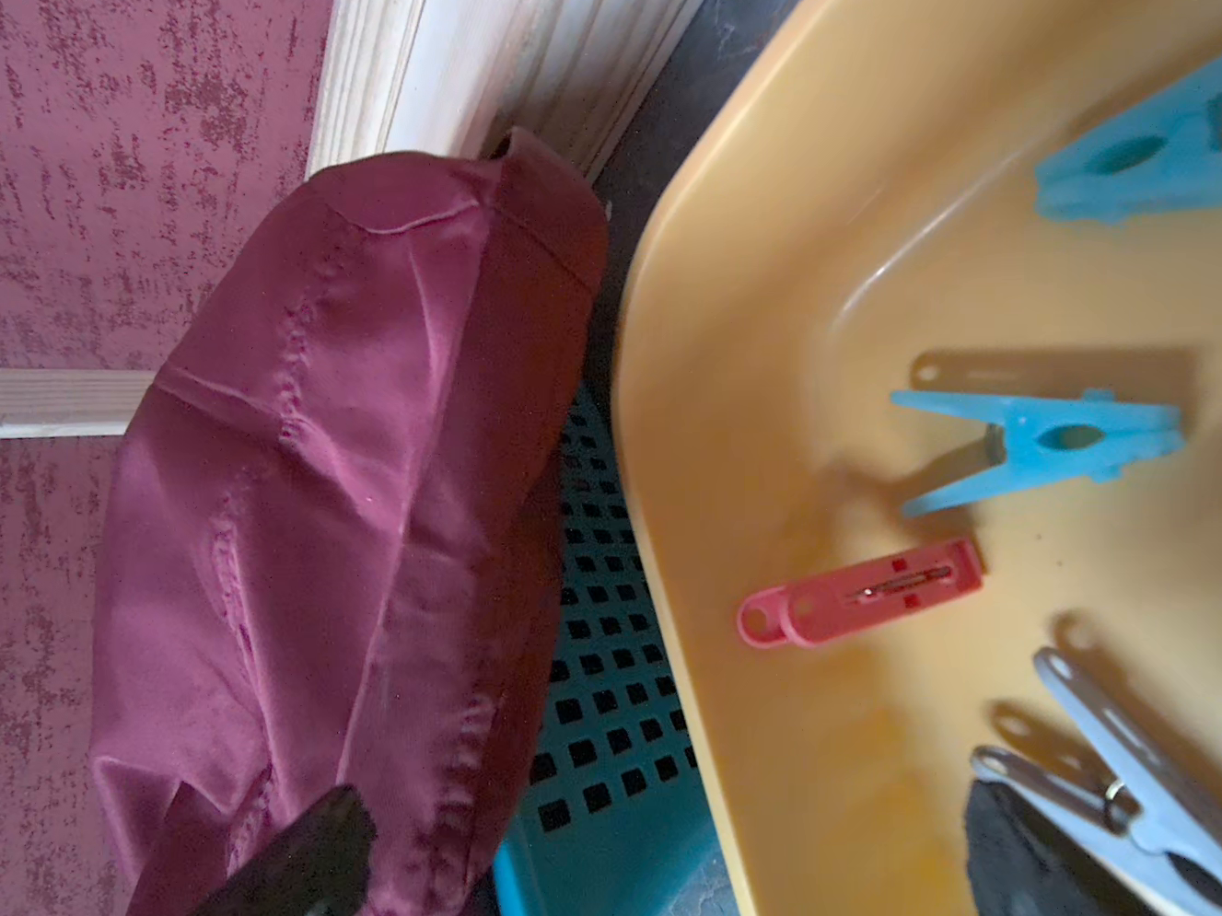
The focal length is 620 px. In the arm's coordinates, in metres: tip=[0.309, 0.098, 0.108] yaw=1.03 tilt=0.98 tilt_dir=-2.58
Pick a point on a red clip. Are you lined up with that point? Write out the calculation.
Red clip: at (808, 611)
Spot straight below the gripper: (970, 679)
Gap right in the picture ≈ -0.008 m
Gap up in the picture ≈ 0.022 m
Picture right, in the arm's axes = (cos(yaw), sin(yaw)) = (cos(1.03), sin(1.03)) = (0.515, 0.857)
Picture up, in the arm's axes = (-sin(yaw), cos(yaw)) = (-0.857, 0.515)
Move = gap right × picture right + gap up × picture up = -0.008 × (0.515, 0.857) + 0.022 × (-0.857, 0.515) = (-0.023, 0.004) m
Target = tip + move = (0.309, 0.098) + (-0.023, 0.004) = (0.286, 0.102) m
Length of the move = √((-0.023)² + 0.004²) = 0.023 m
Lined up (within 0.02 m)? 0.023 ≥ 0.02, so no
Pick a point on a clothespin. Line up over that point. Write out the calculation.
Clothespin: at (1152, 163)
Spot straight below the gripper: (970, 679)
Gap right in the picture ≈ 0.033 m
Gap up in the picture ≈ 0.100 m
Picture right, in the arm's axes = (cos(yaw), sin(yaw)) = (cos(1.03), sin(1.03)) = (0.515, 0.857)
Picture up, in the arm's axes = (-sin(yaw), cos(yaw)) = (-0.857, 0.515)
Move = gap right × picture right + gap up × picture up = 0.033 × (0.515, 0.857) + 0.100 × (-0.857, 0.515) = (-0.069, 0.080) m
Target = tip + move = (0.309, 0.098) + (-0.069, 0.080) = (0.240, 0.178) m
Length of the move = √((-0.069)² + 0.080²) = 0.106 m
Already lined up (within 0.02 m)? 0.106 ≥ 0.02, so no
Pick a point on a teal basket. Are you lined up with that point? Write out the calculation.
Teal basket: at (611, 838)
Spot straight below the gripper: (970, 679)
Gap right in the picture ≈ -0.053 m
Gap up in the picture ≈ -0.039 m
Picture right, in the arm's axes = (cos(yaw), sin(yaw)) = (cos(1.03), sin(1.03)) = (0.515, 0.857)
Picture up, in the arm's axes = (-sin(yaw), cos(yaw)) = (-0.857, 0.515)
Move = gap right × picture right + gap up × picture up = -0.053 × (0.515, 0.857) + (-0.039) × (-0.857, 0.515) = (0.006, -0.066) m
Target = tip + move = (0.309, 0.098) + (0.006, -0.066) = (0.315, 0.032) m
Length of the move = √(0.006² + (-0.066)²) = 0.066 m
Lined up (within 0.02 m)? 0.066 ≥ 0.02, so no
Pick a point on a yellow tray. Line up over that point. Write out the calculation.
Yellow tray: at (851, 262)
Spot straight below the gripper: (970, 679)
Gap right in the picture ≈ -0.029 m
Gap up in the picture ≈ 0.096 m
Picture right, in the arm's axes = (cos(yaw), sin(yaw)) = (cos(1.03), sin(1.03)) = (0.515, 0.857)
Picture up, in the arm's axes = (-sin(yaw), cos(yaw)) = (-0.857, 0.515)
Move = gap right × picture right + gap up × picture up = -0.029 × (0.515, 0.857) + 0.096 × (-0.857, 0.515) = (-0.097, 0.025) m
Target = tip + move = (0.309, 0.098) + (-0.097, 0.025) = (0.212, 0.123) m
Length of the move = √((-0.097)² + 0.025²) = 0.100 m
Already lined up (within 0.02 m)? 0.100 ≥ 0.02, so no
